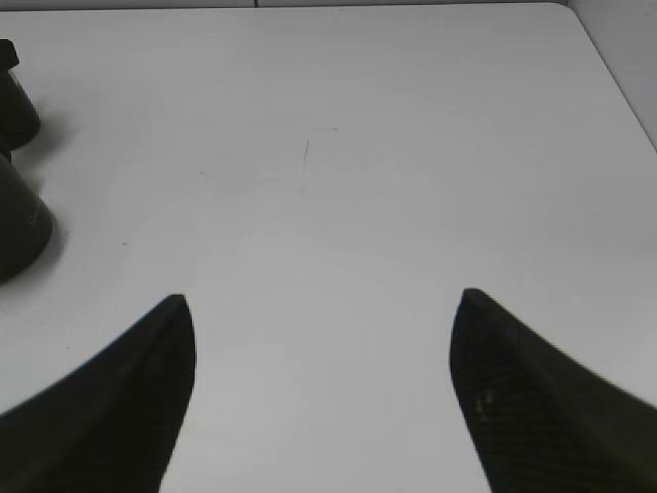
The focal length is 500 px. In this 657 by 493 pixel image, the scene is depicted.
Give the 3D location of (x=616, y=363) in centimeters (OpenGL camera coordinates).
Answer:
(19.0, -9.0, -33.7)

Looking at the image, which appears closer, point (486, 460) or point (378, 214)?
point (486, 460)

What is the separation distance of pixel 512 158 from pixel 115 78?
41.3 cm

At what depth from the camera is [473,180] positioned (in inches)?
17.35

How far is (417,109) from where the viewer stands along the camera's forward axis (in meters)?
0.50

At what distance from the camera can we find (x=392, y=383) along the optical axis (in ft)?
1.09

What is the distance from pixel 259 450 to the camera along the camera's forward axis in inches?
12.09

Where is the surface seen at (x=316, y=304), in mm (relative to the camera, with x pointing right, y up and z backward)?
(-10, -56, -368)

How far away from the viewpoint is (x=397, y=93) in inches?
20.36

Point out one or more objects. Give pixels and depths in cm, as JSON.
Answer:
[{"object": "mug", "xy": [16, 222], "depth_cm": 36.0}]

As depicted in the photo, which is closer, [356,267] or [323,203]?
[356,267]

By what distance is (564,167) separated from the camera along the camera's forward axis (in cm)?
44.7

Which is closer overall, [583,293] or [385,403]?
[385,403]

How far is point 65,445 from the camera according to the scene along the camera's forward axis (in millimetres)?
65

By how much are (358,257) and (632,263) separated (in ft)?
0.68

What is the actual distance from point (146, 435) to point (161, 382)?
0.033 ft

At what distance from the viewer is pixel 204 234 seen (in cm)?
40.9

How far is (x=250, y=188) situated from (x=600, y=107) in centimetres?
34.8
